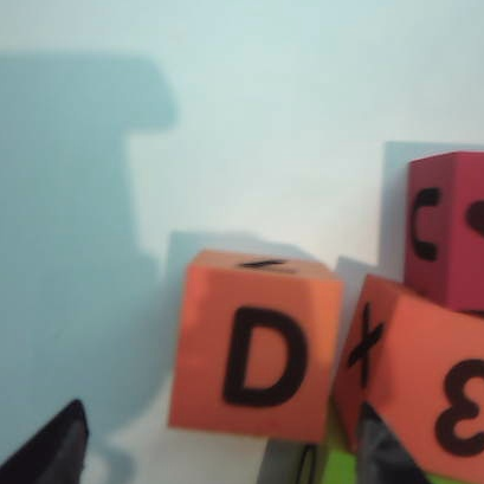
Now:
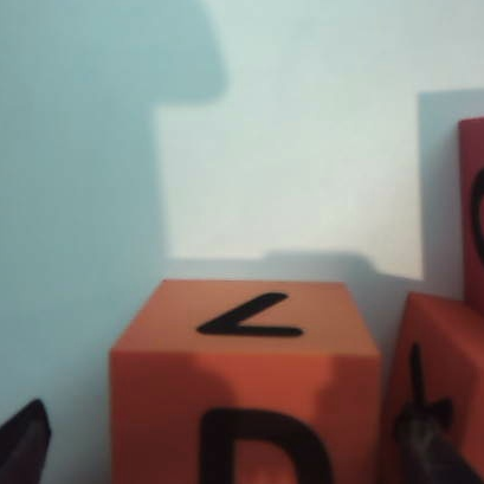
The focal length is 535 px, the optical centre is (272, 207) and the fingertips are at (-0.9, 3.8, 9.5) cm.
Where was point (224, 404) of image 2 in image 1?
[249, 304]
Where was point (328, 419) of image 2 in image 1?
[308, 319]
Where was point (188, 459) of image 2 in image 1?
[225, 336]
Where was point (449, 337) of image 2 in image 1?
[385, 287]
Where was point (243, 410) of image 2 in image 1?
[259, 308]
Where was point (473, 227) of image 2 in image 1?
[411, 230]
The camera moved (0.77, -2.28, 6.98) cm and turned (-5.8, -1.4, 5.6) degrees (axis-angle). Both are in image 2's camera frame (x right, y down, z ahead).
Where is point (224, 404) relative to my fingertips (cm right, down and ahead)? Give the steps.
Same point in image 1: (249, 304)
Lens distortion: small
Corrected for the turn = (249, 304) rotated by (5.8, 1.4, -5.6) degrees = (269, 250)
Shift in y = 250 − 404 = -154 px
Pixels from centre = 250 − 207 = 43 px
Depth = (focal length × move down − pixels from centre × move ahead) ÷ shift = (535 × (-2.28) − 43 × 6.98) ÷ (-154) = (-1219.8 − 300.14) ÷ (-154) = -1519.94 ÷ (-154) = 9.9 cm
Right of the camera = (x − centre x) × depth ÷ focal length = (224 − 272) × 9.9 ÷ 535 = -0.9 cm
Down from the camera = (y − centre y) × depth ÷ focal length = (404 − 207) × 9.9 ÷ 535 = 3.6 cm
Offset = (right, down, depth) − fingertips = (-0.9, 3.6, 9.9) − (-0.9, 3.8, 9.5) = (0.0, -0.2, 0.4) cm
Between the fingers? yes
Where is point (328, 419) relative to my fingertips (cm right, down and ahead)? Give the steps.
Same point in image 1: (308, 319)
Lens distortion: small
Corrected for the turn = (308, 319) rotated by (5.8, 1.4, -5.6) degrees = (328, 259)
Shift in y = 259 − 419 = -160 px
Pixels from centre = 259 − 207 = 52 px
Depth = (focal length × move down − pixels from centre × move ahead) ÷ shift = (535 × (-2.28) − 52 × 6.98) ÷ (-160) = (-1219.8 − 362.96) ÷ (-160) = -1582.76 ÷ (-160) = 9.9 cm
Right of the camera = (x − centre x) × depth ÷ focal length = (328 − 272) × 9.9 ÷ 535 = 1.0 cm
Down from the camera = (y − centre y) × depth ÷ focal length = (419 − 207) × 9.9 ÷ 535 = 3.9 cm
Offset = (right, down, depth) − fingertips = (1.0, 3.9, 9.9) − (-0.9, 3.8, 9.5) = (1.9, 0.1, 0.4) cm
Between the fingers? yes
